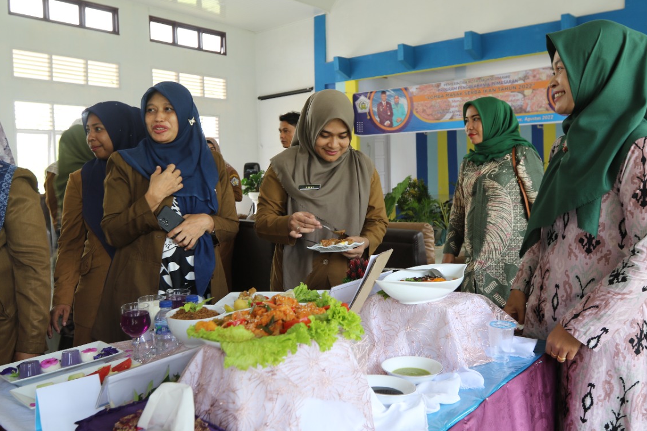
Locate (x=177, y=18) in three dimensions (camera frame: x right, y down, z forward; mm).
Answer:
(-2524, -3414, 9024)

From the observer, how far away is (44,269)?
1660mm

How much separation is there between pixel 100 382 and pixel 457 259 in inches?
85.7

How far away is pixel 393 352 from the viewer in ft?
4.51

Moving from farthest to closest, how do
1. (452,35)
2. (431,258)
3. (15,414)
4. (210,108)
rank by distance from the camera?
(210,108)
(452,35)
(431,258)
(15,414)

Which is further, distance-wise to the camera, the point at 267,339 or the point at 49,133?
the point at 49,133

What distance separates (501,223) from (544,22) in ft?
14.2

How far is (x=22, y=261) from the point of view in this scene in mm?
1630

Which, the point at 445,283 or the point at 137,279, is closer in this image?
the point at 445,283

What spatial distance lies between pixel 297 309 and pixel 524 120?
552 centimetres

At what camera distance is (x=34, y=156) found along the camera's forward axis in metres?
7.70

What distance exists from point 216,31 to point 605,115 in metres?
9.33

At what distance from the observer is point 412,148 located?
755 cm

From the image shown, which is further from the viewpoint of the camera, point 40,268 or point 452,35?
point 452,35

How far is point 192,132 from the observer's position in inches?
83.5

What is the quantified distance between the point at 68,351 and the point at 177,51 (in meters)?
8.48

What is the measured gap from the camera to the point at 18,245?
162cm

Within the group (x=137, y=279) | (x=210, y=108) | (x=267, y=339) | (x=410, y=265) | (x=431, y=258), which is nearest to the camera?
(x=267, y=339)

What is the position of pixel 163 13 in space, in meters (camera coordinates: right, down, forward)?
(-2.70, -3.41, 8.81)

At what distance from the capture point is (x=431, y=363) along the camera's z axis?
49.8 inches

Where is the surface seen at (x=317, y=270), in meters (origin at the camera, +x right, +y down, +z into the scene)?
(-0.02, 0.22, 2.06)

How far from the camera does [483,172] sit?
2.53 meters

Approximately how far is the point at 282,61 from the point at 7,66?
4380 mm
